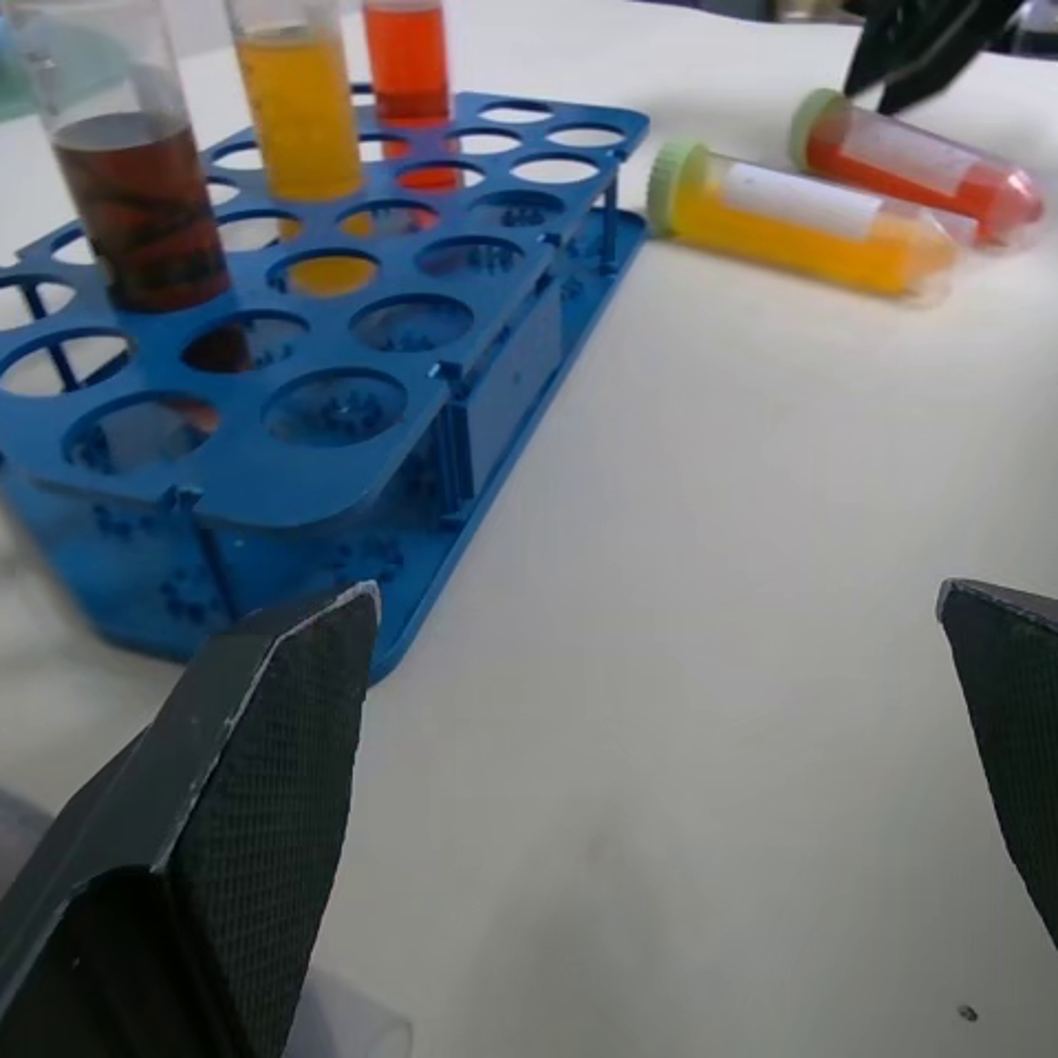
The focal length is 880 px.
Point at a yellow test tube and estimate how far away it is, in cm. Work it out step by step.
Position in the image: (807, 225)
Edge pixels: (651, 181), (950, 265)
Size in the image = √((950 - 651)² + (265 - 181)²) = 311 px
Actual size ≈ 11.2 cm
Depth = focal length · actual size / size in the image = 880 · 11.2 / 311 = 31.7 cm
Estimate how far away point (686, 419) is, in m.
0.246
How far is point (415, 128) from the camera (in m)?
0.300
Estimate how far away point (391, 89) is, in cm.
29.6
